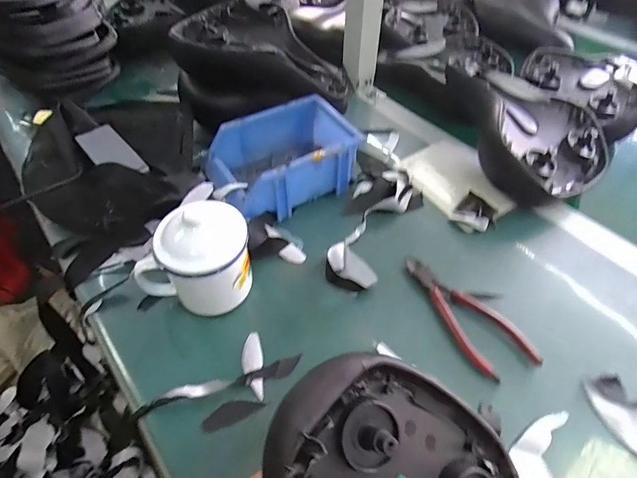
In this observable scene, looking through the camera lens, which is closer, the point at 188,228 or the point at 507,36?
the point at 188,228

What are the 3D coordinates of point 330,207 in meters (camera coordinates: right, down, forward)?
(0.016, -0.041, 0.525)

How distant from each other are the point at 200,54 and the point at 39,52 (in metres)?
0.352

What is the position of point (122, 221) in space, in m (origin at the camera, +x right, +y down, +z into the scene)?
(-0.228, -0.020, 0.468)

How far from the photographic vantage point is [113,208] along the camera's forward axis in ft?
1.516

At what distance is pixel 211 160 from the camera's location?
0.518 meters

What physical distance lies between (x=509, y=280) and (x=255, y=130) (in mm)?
360

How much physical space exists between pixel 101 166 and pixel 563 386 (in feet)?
1.794

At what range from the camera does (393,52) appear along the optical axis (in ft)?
2.433

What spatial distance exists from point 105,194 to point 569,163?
58.3cm

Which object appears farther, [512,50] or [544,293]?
[512,50]

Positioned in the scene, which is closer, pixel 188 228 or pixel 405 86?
pixel 188 228

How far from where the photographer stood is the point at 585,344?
39.5 centimetres

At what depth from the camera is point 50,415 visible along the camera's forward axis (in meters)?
0.667

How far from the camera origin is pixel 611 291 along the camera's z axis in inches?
16.91

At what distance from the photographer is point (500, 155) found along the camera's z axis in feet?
1.602

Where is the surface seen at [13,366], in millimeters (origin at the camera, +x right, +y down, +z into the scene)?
(-545, 228, 722)

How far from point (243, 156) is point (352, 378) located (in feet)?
1.257

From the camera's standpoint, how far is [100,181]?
1.560ft

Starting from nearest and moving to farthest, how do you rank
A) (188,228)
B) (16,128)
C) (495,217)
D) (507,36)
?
(188,228) < (495,217) < (16,128) < (507,36)

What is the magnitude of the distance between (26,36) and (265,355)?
65.9cm

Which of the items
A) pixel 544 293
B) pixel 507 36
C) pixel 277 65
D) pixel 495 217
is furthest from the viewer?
pixel 507 36

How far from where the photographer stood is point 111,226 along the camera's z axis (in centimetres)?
46.2
